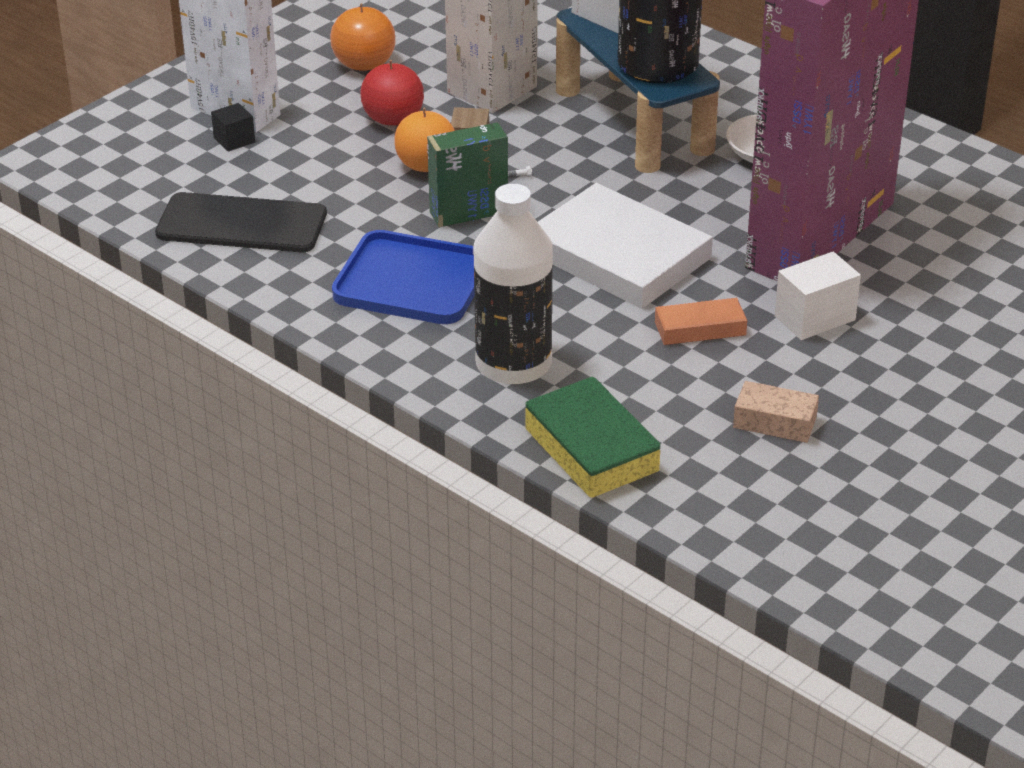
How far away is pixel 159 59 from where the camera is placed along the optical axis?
11.566 ft

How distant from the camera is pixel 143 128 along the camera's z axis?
2.333 meters

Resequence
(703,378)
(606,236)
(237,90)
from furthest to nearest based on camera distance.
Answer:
(237,90) > (606,236) > (703,378)

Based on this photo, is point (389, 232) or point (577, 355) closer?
point (577, 355)

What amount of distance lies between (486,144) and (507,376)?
0.897 feet

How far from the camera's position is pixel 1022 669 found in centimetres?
172.1

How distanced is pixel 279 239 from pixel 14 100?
2098mm

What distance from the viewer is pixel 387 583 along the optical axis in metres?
1.434

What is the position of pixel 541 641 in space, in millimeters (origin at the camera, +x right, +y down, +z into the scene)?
(18, 155, 1347)

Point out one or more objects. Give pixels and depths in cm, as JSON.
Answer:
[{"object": "box", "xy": [776, 411], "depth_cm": 192.6}, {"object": "sponge", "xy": [592, 436], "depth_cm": 189.3}]

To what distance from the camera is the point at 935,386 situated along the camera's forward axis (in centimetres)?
199.3

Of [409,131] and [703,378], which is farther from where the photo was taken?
[409,131]

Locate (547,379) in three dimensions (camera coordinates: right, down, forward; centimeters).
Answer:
(3.2, -0.4, 200.3)

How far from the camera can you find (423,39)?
8.116 ft

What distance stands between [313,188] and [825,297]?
54.3 cm

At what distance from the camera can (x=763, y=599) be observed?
1.782 metres

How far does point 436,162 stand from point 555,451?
0.375 meters

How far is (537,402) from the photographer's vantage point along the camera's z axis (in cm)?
192.8
